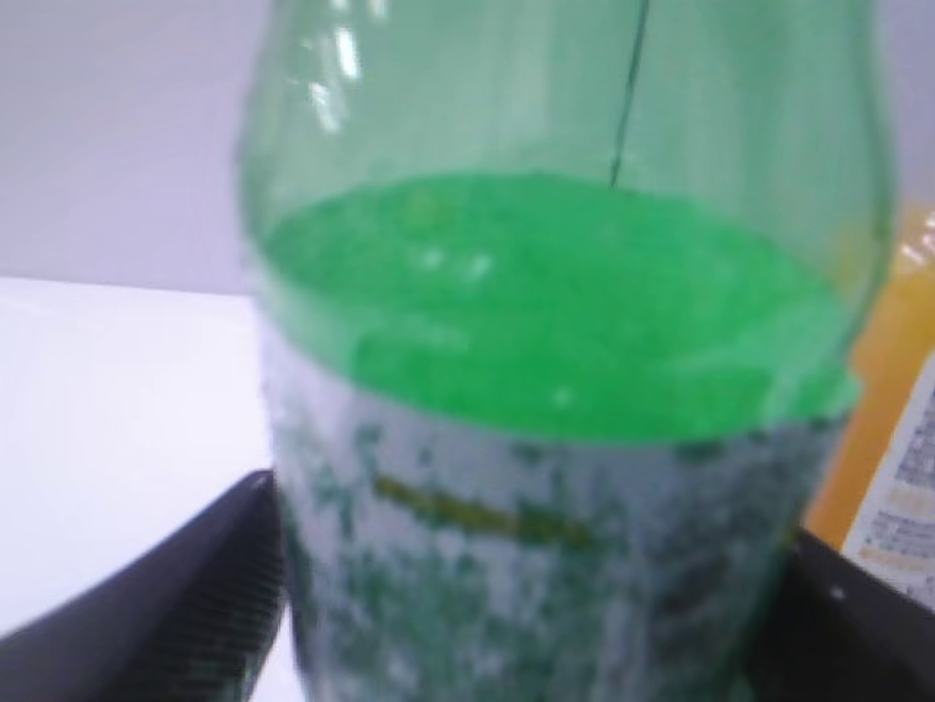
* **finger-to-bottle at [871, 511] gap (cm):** 8.7
